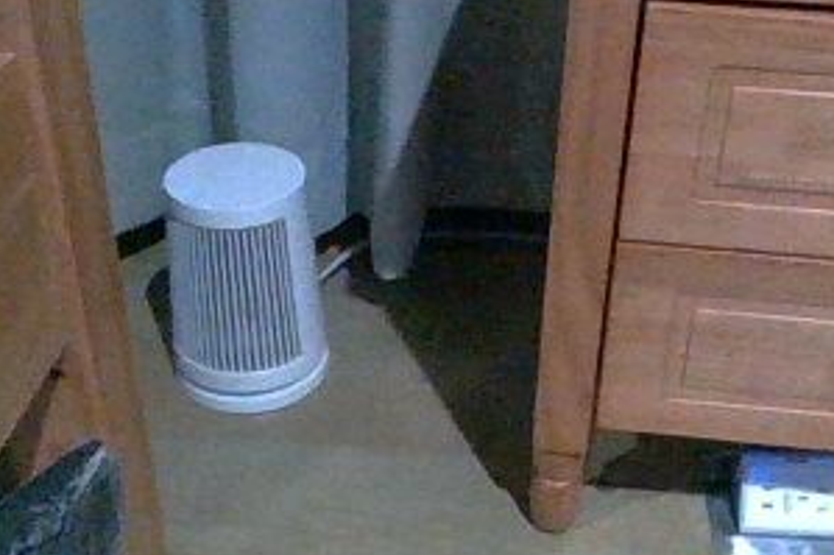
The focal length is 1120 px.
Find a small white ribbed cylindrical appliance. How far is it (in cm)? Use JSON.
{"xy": [246, 271], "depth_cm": 88.0}
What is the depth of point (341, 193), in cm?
104.0
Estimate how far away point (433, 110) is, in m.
1.019
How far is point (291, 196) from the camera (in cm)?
85.9
